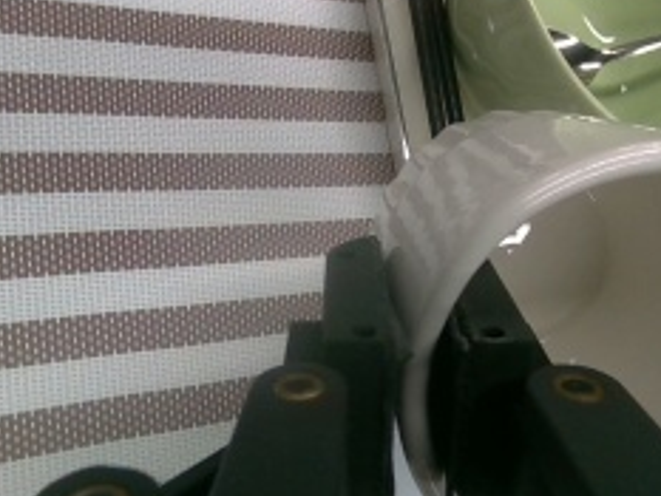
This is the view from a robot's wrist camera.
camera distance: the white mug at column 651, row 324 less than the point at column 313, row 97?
yes
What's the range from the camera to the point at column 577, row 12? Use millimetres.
I'd say 249 millimetres.
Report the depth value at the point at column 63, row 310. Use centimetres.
The depth is 16.3 centimetres.
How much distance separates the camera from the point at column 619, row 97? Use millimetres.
245 millimetres, roughly.
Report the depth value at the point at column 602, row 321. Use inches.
It's about 6.7 inches away.
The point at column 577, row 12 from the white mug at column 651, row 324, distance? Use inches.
5.8 inches
